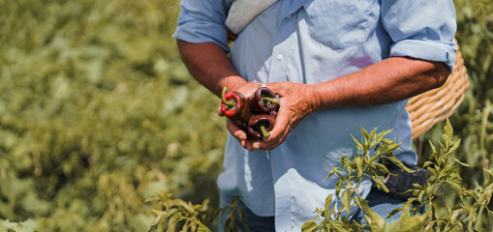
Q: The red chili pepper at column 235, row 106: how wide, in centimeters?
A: The real-world width of the red chili pepper at column 235, row 106 is close to 5.4 cm.
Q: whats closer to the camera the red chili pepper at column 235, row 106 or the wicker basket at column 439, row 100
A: Of the red chili pepper at column 235, row 106 and the wicker basket at column 439, row 100, the camera is closer to the red chili pepper.
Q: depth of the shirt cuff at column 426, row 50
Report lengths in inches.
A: From where the picture was taken, the shirt cuff at column 426, row 50 is about 67.6 in away.
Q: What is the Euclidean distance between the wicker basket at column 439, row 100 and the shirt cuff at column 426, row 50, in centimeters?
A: Taking depth into account, the wicker basket at column 439, row 100 and the shirt cuff at column 426, row 50 are 49.5 cm apart.
